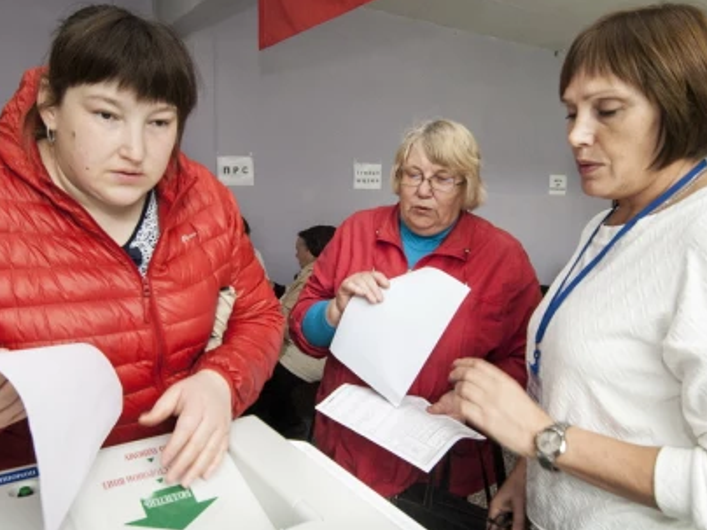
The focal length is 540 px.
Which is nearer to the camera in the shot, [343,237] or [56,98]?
[56,98]

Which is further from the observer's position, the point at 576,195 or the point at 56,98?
the point at 576,195

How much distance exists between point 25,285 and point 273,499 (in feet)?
1.32

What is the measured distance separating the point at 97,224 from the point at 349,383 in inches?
26.9

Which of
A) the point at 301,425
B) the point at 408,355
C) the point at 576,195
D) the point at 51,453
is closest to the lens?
the point at 51,453

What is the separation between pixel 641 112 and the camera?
72 centimetres

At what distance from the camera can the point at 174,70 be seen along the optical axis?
2.23 ft

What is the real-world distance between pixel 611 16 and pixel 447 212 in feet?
2.04

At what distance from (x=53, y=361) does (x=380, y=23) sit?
160 inches

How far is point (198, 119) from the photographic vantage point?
11.1 ft

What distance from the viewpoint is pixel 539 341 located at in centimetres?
85

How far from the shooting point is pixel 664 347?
0.63 metres

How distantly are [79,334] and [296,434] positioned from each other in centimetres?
216

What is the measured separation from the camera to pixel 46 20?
116 inches

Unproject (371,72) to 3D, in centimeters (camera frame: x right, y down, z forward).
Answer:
(12, -140, 405)

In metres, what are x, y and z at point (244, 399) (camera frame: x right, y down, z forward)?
(-0.16, 0.20, 0.78)

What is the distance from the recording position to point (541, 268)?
5456 millimetres

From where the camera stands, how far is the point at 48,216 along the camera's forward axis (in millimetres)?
680

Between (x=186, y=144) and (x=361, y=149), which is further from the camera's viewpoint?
(x=361, y=149)

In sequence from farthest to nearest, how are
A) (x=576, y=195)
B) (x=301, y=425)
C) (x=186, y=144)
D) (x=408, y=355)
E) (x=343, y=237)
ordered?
1. (x=576, y=195)
2. (x=186, y=144)
3. (x=301, y=425)
4. (x=343, y=237)
5. (x=408, y=355)

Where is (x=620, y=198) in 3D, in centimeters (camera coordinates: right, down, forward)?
(38, -9, 81)

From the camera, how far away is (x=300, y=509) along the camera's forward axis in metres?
0.54

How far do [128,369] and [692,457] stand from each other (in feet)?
2.26
